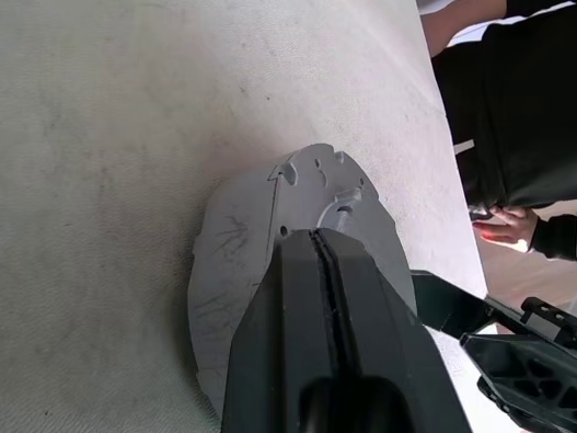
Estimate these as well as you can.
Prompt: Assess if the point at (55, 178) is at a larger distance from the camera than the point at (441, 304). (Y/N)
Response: N

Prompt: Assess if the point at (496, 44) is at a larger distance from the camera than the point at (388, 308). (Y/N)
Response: Y

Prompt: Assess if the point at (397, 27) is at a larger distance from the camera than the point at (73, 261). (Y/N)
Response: Y

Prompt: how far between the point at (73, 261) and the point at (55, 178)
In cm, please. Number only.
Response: 1.9

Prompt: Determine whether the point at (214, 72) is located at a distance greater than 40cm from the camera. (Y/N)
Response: N

